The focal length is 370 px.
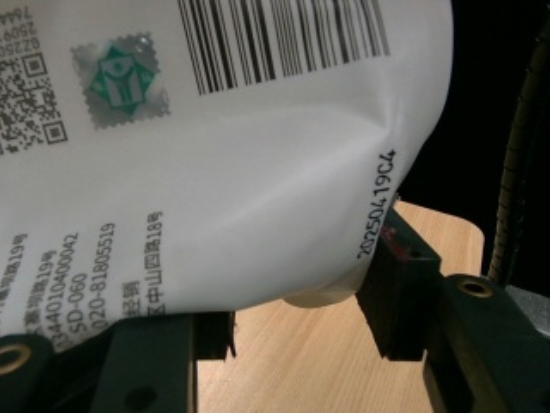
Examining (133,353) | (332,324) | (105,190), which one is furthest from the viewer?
(332,324)

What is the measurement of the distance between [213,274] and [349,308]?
0.701 feet

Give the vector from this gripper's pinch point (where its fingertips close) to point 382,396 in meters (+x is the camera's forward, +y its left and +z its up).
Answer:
(0.095, -0.055, -0.098)

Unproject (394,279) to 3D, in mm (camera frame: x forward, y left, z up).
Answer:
(77, -24, -15)

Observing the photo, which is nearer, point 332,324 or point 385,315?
point 385,315

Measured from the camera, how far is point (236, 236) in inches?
2.67

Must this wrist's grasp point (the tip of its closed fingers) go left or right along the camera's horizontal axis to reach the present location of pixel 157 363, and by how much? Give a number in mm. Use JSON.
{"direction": "left", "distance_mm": 22}

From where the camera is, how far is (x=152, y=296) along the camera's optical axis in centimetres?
6.4

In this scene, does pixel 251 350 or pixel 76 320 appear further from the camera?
pixel 251 350

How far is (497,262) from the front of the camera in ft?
0.635

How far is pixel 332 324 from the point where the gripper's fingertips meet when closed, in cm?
15.6

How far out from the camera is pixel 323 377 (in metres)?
0.215

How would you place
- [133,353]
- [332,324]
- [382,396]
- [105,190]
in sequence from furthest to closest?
1. [332,324]
2. [382,396]
3. [105,190]
4. [133,353]

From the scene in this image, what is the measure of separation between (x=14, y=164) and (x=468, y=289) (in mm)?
96

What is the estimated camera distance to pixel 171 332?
61 millimetres

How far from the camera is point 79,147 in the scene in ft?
0.253

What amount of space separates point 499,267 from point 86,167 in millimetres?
199

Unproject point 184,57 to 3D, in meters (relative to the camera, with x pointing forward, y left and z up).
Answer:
(0.074, 0.018, 0.030)

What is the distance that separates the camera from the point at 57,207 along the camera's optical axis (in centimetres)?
7.6

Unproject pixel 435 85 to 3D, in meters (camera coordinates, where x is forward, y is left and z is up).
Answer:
(0.073, -0.031, 0.023)

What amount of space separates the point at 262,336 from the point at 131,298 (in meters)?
0.185

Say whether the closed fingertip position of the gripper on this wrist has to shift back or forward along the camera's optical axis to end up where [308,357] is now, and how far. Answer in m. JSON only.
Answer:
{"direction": "forward", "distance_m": 0.112}

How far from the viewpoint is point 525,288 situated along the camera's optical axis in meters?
1.084

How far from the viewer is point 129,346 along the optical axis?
57mm

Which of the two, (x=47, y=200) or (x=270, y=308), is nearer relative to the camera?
(x=47, y=200)

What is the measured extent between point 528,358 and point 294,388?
173mm

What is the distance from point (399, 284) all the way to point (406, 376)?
0.574ft
